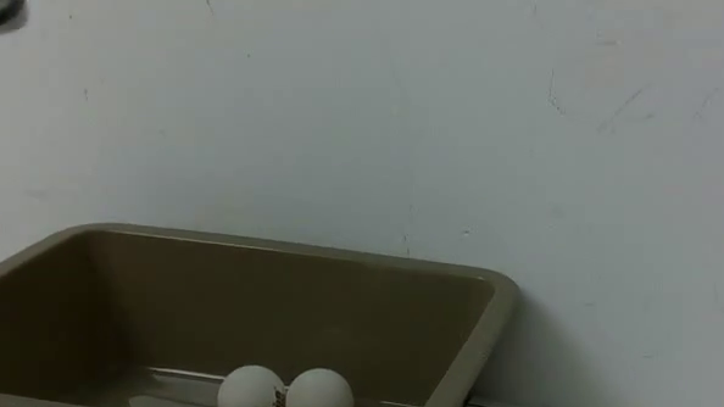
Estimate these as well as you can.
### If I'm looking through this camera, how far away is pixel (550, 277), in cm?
65.1 cm.

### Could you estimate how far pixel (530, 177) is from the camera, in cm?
63.6 cm.

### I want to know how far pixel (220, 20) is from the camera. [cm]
69.9 cm.

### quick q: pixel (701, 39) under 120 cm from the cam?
Yep.

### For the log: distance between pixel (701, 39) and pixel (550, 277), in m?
0.166 m.

